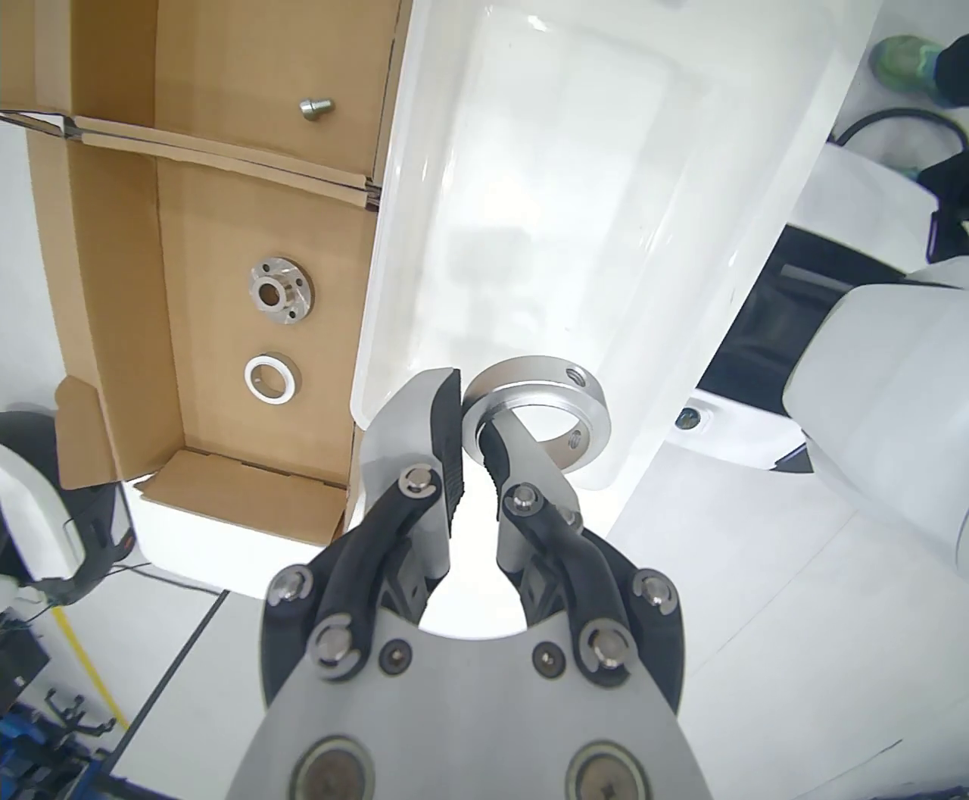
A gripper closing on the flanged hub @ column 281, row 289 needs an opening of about 5.9 centimetres.
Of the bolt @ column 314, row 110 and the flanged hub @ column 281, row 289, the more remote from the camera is the flanged hub.
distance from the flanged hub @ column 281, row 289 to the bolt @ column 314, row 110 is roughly 13.2 centimetres
